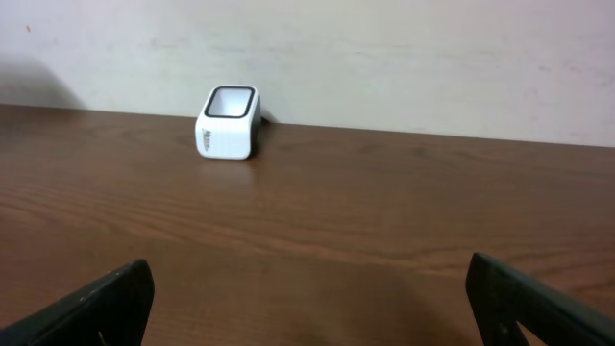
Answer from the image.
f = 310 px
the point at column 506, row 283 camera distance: 3.0 inches
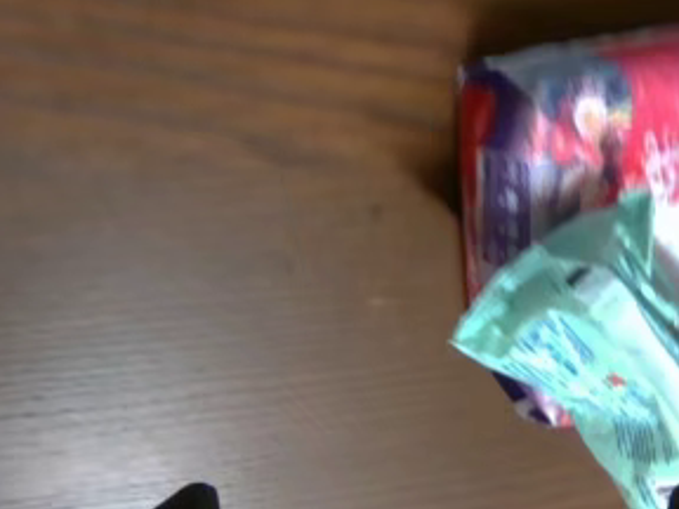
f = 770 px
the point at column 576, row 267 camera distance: 9.1 inches
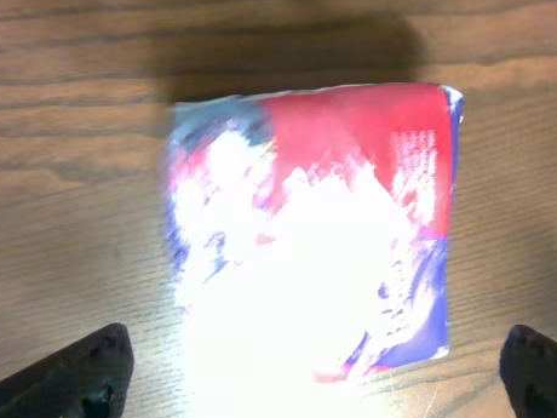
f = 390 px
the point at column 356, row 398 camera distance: 9.6 inches
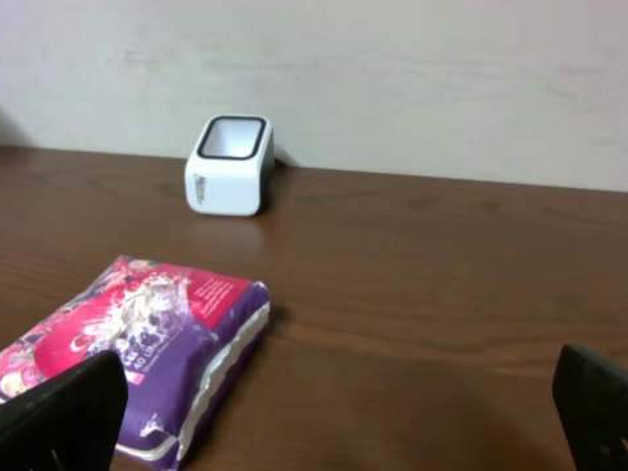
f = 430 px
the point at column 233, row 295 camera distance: 11.2 inches
